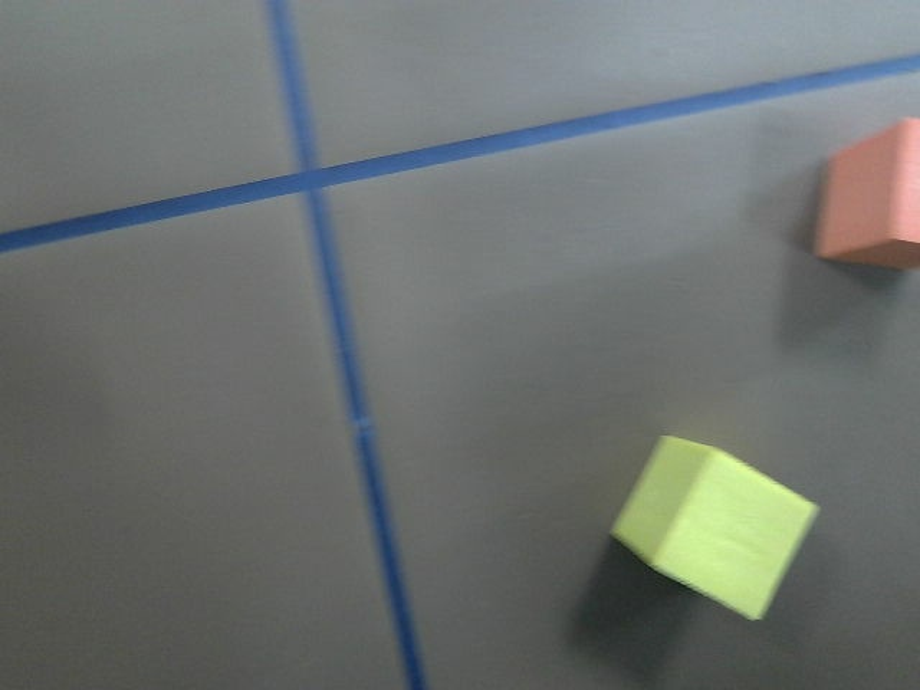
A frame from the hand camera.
What would you say the width of the yellow-green block near (705, 518) is?
A: 0.9 in B: 3.3 in C: 1.7 in
B
